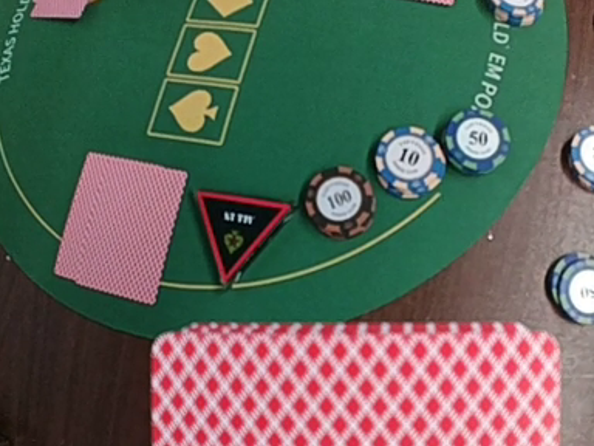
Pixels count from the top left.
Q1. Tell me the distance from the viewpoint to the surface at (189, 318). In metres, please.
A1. 0.317

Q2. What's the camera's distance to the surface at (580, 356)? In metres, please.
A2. 0.279

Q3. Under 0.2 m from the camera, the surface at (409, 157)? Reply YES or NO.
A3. NO.

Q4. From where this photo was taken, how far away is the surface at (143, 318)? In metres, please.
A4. 0.322

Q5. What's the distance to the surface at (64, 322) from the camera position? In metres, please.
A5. 0.332

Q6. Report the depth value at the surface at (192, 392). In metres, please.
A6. 0.075

